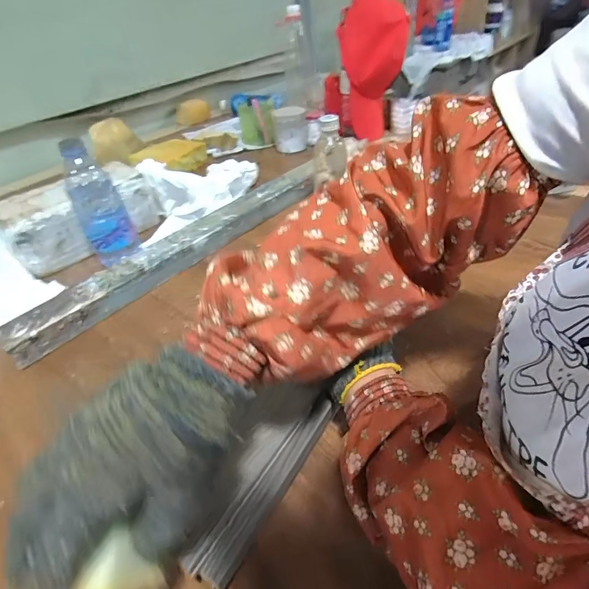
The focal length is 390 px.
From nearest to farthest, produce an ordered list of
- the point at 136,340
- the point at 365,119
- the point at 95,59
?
1. the point at 136,340
2. the point at 365,119
3. the point at 95,59

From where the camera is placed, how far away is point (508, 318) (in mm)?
272

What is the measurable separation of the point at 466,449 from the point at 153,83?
4.969 ft

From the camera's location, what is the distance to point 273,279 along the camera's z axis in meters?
0.249

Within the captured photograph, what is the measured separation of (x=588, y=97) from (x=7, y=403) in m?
0.596

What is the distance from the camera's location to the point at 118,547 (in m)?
0.206

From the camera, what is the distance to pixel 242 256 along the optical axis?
0.293m

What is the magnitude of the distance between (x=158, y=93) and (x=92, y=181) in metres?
0.823

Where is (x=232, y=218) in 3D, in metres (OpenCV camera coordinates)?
(-0.105, -0.129, 0.655)

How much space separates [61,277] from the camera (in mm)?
645

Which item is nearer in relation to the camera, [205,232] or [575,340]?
[575,340]

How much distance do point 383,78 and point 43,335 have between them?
2.800ft

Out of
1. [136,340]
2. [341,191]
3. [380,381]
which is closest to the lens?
[341,191]

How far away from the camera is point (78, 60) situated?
1213mm

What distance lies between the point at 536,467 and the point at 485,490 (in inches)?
1.29

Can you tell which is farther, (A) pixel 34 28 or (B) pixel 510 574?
(A) pixel 34 28

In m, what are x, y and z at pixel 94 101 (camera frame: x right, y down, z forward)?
(-0.684, -0.662, 1.328)

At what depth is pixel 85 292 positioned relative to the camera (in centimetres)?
53.4

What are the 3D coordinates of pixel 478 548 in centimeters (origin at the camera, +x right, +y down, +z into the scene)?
(10.0, 13.8, 20.8)

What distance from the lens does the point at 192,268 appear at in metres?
0.620

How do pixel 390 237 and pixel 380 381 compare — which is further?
pixel 380 381

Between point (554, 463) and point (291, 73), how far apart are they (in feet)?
5.839

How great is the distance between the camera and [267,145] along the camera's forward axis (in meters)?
1.041
